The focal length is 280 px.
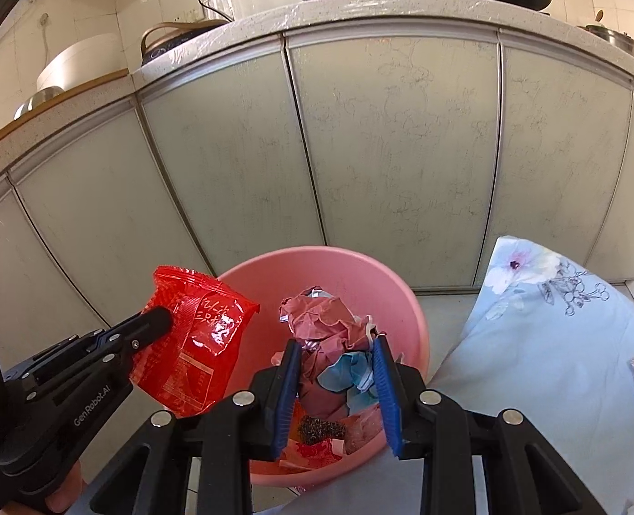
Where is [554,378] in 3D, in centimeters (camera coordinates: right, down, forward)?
(17.3, 8.7, 13.5)

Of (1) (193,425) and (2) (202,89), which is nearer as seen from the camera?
(1) (193,425)

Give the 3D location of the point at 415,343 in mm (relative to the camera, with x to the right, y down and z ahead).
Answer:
(70, 62, 186)

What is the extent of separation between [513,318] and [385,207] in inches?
17.82

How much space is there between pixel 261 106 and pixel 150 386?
518mm

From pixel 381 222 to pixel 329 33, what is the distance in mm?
428

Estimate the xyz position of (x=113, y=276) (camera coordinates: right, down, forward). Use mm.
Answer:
(-433, 33, 480)

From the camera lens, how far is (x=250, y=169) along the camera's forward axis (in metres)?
0.59

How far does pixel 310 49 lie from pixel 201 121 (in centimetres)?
27.7

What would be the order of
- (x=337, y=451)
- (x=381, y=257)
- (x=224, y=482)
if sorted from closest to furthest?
(x=224, y=482) < (x=337, y=451) < (x=381, y=257)

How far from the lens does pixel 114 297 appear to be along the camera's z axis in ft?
1.57

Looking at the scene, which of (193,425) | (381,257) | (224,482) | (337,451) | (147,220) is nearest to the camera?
(224,482)

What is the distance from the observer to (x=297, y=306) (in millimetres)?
135

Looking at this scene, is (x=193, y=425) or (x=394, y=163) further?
(x=394, y=163)

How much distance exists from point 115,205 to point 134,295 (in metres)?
0.21

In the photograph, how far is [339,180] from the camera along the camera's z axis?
58.1 centimetres

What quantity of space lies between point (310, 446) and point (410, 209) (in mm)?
508

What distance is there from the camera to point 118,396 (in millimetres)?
85

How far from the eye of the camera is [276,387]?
0.08m

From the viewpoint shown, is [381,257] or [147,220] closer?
[147,220]

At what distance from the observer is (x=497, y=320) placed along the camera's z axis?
0.598 ft

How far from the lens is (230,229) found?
72.3 cm

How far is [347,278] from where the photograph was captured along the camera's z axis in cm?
28.0
